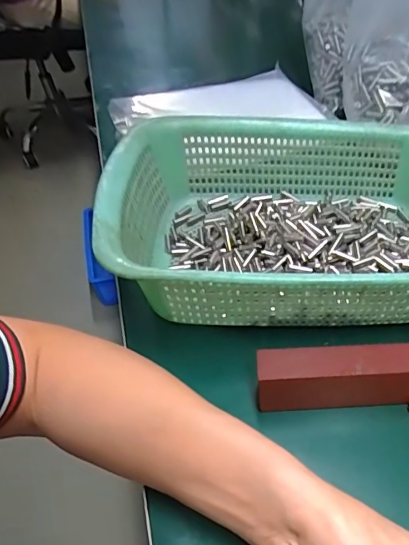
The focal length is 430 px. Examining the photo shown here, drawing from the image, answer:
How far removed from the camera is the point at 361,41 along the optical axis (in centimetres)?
56.2

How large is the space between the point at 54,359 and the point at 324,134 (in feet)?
1.053

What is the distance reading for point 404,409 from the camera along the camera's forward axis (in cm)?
27.4

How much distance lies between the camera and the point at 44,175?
89.93 inches

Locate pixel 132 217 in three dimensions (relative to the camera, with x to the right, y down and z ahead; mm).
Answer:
(-48, -33, 385)

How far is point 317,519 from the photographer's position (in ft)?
0.524

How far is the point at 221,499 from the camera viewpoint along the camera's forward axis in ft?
0.651

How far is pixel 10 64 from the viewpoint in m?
1.939

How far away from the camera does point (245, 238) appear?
396 mm

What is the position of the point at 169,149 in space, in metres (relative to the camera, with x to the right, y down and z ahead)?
(-0.021, -0.100, 0.462)

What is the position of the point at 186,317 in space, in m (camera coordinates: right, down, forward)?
(-0.009, 0.040, 0.343)

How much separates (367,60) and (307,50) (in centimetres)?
14.4

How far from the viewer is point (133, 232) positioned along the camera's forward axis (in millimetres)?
378

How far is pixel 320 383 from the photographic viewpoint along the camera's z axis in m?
0.265
